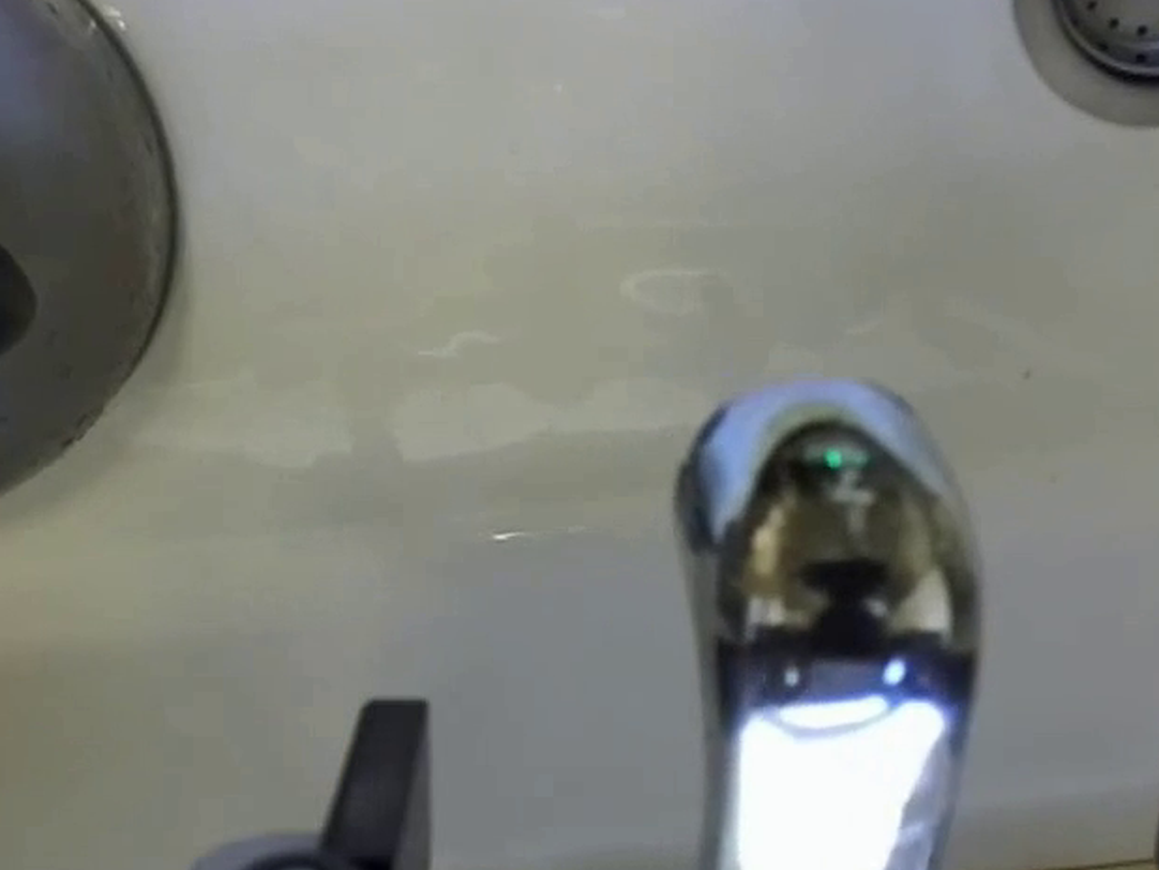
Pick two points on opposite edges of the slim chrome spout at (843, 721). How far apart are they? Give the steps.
Actual size ~ 2.7 cm
Endpoints: (705, 724), (967, 719)
Size in pixels = sqrt((967 - 705)**2 + (724 - 719)**2) = 262 px
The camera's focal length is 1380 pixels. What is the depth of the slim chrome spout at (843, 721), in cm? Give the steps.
Distance from the camera = focal length * actual size / size in pixels = 1380 * 2.7 / 262 = 14.2 cm
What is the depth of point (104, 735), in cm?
49.3
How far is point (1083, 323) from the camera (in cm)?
50.2
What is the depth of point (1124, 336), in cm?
50.4
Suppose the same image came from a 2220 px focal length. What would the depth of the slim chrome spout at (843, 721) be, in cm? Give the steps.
Distance from the camera = focal length * actual size / size in pixels = 2220 * 2.7 / 262 = 22.9 cm
